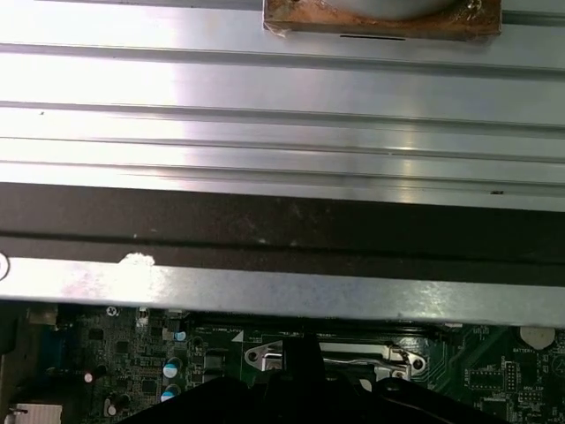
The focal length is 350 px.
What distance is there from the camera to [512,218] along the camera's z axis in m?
0.054

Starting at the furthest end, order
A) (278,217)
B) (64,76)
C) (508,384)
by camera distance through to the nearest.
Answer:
(64,76), (508,384), (278,217)

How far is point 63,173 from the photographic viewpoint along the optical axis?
23.4 centimetres

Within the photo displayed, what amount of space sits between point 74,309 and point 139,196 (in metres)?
0.179

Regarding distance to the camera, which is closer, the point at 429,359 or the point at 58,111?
the point at 429,359

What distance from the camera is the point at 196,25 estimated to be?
237 mm

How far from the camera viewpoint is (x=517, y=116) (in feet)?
0.780

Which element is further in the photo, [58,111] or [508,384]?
[58,111]

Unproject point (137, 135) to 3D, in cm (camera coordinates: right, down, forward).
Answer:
(-9.7, -5.4, 23.6)

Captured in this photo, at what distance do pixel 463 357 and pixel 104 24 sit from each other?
31.1cm

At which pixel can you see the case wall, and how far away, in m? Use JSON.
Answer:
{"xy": [282, 283], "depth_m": 0.054}

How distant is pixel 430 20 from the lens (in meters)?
0.230

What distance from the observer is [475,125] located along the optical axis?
0.239 meters

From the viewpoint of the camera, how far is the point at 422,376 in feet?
0.651

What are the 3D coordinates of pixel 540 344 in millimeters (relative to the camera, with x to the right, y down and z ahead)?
(147, 72, 196)

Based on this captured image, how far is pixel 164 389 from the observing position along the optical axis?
19.6cm

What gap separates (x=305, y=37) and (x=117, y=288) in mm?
229

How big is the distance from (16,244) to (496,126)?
0.273 m
